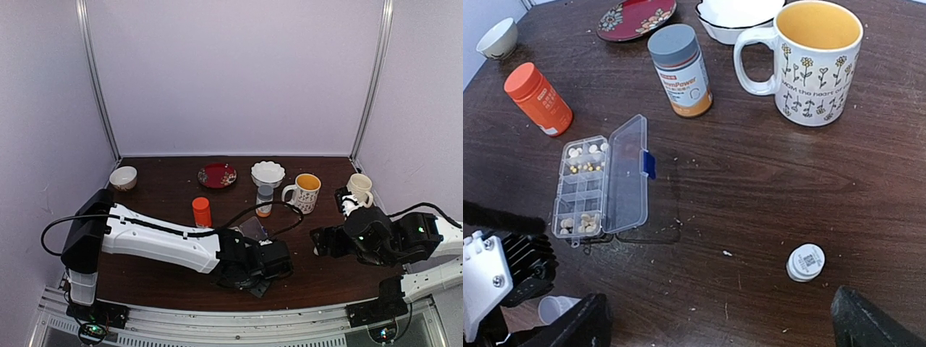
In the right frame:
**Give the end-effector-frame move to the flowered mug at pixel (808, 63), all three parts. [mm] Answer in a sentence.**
In the tool frame, the flowered mug at pixel (808, 63) is offset from the fingertips by 79 mm to the right, 64 mm up and 194 mm forward.

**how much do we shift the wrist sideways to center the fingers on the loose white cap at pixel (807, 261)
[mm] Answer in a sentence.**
The left/right gap between the gripper fingers and the loose white cap at pixel (807, 261) measures 69 mm to the right.

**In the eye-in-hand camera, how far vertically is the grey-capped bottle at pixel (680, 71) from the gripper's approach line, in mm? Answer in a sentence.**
In the end effector's frame, the grey-capped bottle at pixel (680, 71)'s up/down displacement from the approach line is 49 mm up.

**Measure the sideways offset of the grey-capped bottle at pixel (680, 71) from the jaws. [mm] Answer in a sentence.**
The lateral offset of the grey-capped bottle at pixel (680, 71) from the gripper fingertips is 40 mm to the left.

